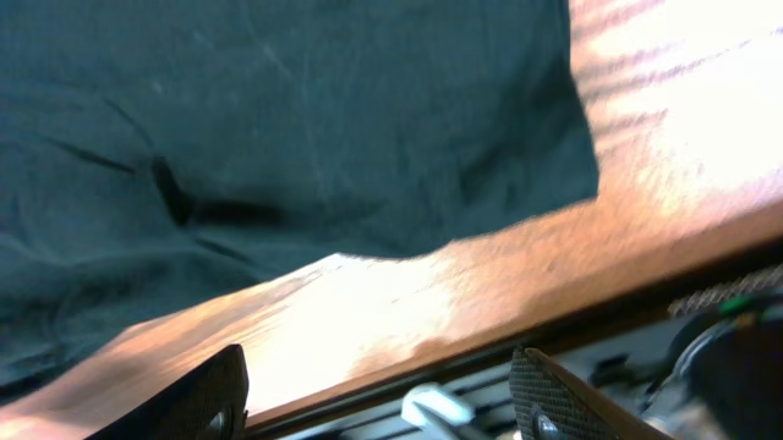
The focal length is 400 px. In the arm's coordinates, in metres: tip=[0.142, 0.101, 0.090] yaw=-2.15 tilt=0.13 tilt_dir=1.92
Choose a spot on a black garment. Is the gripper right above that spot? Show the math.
Black garment: pixel (242, 136)
Where the gripper would land: (407, 180)
Gap right in the picture ≈ -0.076 m
Gap up in the picture ≈ 0.018 m
Picture right, in the arm's axes = (cos(yaw), sin(yaw)) = (cos(-2.15), sin(-2.15)) = (-0.547, -0.837)
Picture up, in the arm's axes = (-sin(yaw), cos(yaw)) = (0.837, -0.547)
Move = gap right × picture right + gap up × picture up = -0.076 × (-0.547, -0.837) + 0.018 × (0.837, -0.547) = (0.057, 0.054) m
Target = tip + move = (0.142, 0.101) + (0.057, 0.054) = (0.199, 0.155) m
Distance to move = √(0.057² + 0.054²) = 0.079 m
Lined up (within 0.02 m)? 0.079 ≥ 0.02, so no
